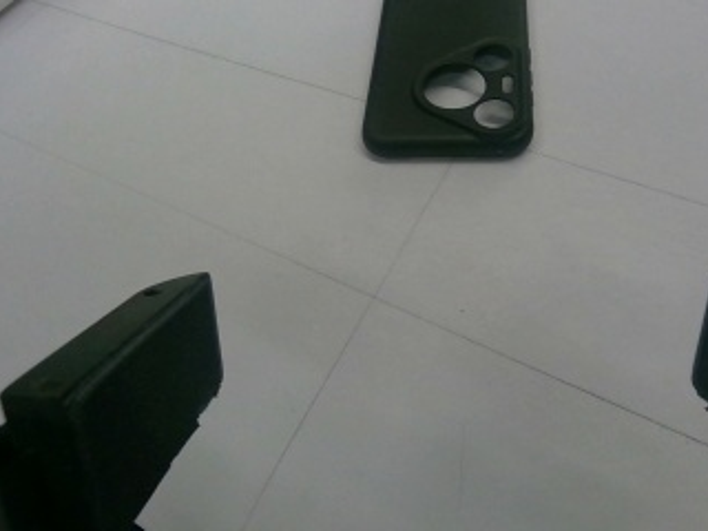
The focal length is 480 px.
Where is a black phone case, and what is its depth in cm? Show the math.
Pixel: (439, 34)
Opposite edges: (372, 78), (529, 78)
Apparent size = 529 - 372 = 157 px
Actual size ≈ 7.6 cm
Distance from the camera = focal length * actual size / apparent size = 480 * 7.6 / 157 = 23.2 cm
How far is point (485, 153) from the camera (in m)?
0.22
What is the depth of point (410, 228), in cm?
20.7
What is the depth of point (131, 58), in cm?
28.1
